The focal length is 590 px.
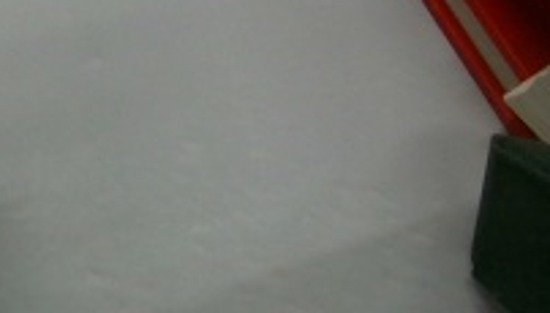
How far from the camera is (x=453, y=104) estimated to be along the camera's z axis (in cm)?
12.4

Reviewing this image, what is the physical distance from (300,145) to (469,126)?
3.4 cm

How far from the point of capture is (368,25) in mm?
129

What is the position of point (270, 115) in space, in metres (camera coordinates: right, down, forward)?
(-0.001, -0.008, 0.115)

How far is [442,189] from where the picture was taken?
0.116 m

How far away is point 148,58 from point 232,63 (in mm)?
17

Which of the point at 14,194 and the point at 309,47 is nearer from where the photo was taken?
the point at 14,194

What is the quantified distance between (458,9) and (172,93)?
0.061 m

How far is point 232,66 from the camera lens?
118mm

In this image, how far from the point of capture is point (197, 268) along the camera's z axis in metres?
0.099

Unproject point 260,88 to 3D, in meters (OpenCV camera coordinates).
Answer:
(-0.003, -0.013, 0.117)

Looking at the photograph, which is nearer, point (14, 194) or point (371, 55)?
point (14, 194)

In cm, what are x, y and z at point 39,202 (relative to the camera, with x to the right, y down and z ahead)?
(-4.1, 0.8, 9.8)

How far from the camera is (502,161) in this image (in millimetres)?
88

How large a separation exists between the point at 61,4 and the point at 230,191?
0.175 feet

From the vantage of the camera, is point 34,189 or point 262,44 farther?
point 262,44

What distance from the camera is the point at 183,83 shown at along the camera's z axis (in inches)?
4.50

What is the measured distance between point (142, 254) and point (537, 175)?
0.059 metres

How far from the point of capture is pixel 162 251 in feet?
0.326

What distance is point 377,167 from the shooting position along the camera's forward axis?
0.115m

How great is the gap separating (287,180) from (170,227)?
0.91 inches
